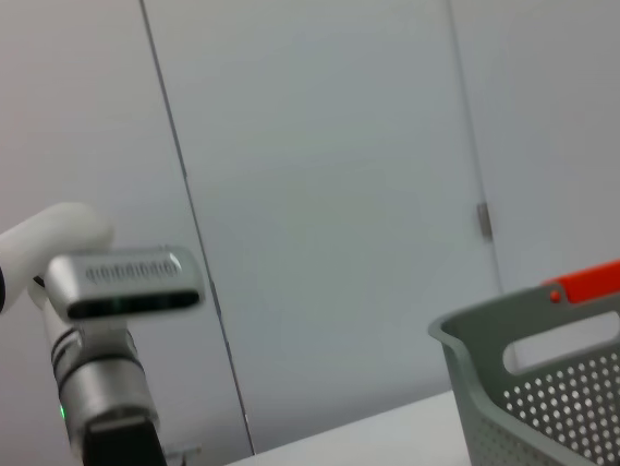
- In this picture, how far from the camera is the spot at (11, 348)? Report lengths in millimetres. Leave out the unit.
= 787
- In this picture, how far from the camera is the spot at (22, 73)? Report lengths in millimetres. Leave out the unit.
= 752
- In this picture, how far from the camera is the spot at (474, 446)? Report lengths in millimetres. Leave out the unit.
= 457
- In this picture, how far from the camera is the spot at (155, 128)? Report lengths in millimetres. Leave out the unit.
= 781
